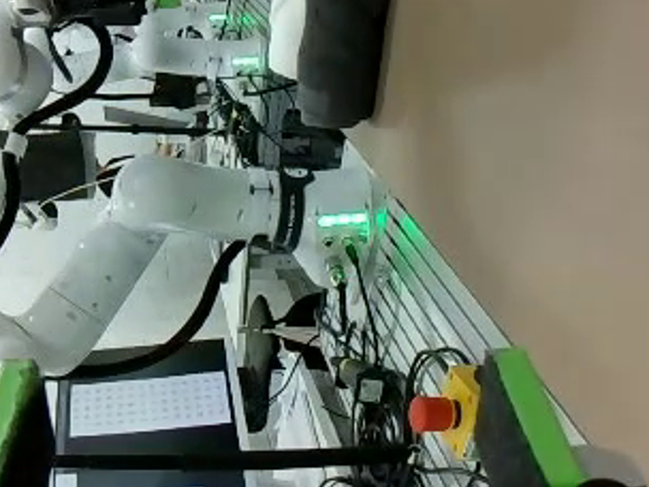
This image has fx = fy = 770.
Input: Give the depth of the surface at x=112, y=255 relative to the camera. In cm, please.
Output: 105.3 cm
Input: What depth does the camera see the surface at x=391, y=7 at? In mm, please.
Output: 724 mm
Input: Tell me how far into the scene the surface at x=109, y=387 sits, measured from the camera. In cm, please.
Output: 148.8 cm
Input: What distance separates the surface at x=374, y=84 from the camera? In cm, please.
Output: 76.0 cm
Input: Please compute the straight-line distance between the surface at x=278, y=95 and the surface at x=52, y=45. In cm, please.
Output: 130.4 cm
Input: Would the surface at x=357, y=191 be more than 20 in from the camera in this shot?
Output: yes
